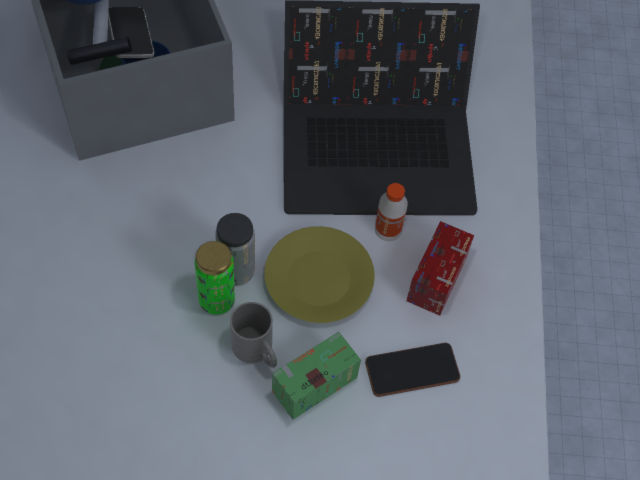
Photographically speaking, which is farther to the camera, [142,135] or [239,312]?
[142,135]

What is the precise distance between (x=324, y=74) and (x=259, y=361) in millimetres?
567

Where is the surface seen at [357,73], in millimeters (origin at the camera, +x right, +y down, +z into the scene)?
(70, -312, 1961)

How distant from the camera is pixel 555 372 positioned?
2.790 meters

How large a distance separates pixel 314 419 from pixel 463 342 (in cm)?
29.0

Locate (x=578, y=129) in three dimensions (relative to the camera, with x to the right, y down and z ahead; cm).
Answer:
(79.2, -33.9, 320.9)

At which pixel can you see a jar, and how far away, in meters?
(238, 244), 1.693 meters

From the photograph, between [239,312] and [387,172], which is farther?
[387,172]

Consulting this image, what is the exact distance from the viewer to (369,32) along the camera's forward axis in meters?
1.913

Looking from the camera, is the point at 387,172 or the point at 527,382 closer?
the point at 527,382

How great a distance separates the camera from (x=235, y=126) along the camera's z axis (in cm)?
198.6

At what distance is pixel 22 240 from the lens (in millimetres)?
1837

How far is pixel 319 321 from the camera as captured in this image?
69.35 inches

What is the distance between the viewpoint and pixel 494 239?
6.187ft

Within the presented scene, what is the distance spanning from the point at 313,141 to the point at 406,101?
19.8 cm

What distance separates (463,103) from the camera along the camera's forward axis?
6.591 ft

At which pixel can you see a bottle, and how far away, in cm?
(391, 213), 179.5 cm

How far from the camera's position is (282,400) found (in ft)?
5.528

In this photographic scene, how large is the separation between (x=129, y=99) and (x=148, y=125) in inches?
3.54
